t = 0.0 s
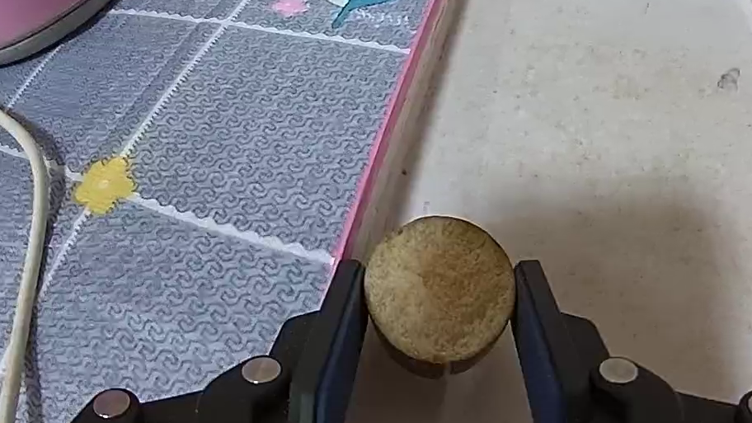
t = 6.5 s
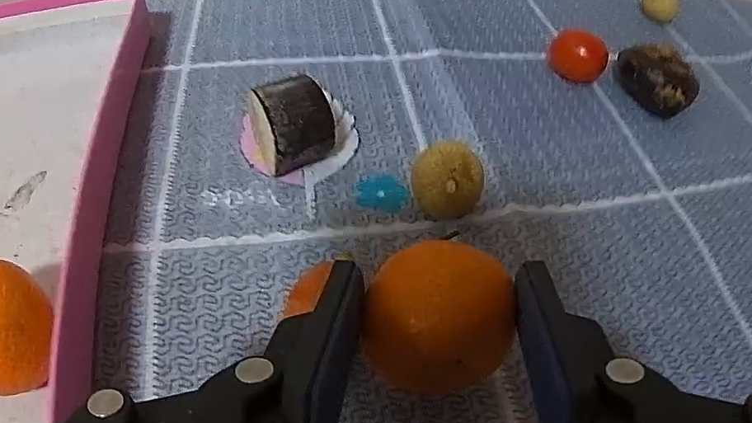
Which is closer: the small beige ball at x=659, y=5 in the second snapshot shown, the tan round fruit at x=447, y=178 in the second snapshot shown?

The tan round fruit

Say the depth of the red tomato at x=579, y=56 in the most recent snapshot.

24.7 centimetres

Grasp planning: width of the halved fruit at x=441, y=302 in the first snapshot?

3.3 centimetres

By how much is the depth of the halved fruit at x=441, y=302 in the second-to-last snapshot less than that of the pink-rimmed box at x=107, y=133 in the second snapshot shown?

5.6 centimetres

